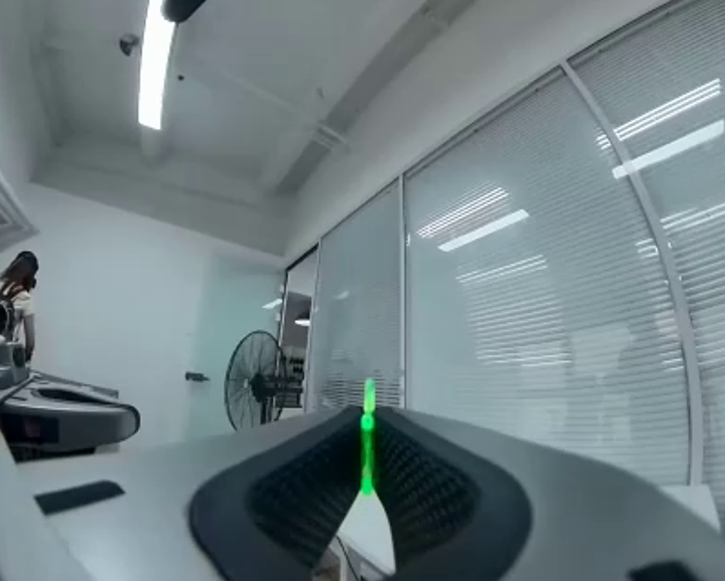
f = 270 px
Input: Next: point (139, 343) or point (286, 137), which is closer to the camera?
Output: point (139, 343)
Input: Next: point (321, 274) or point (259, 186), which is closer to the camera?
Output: point (321, 274)
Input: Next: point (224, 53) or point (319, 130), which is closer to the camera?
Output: point (224, 53)
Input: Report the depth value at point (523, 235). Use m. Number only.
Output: 0.92
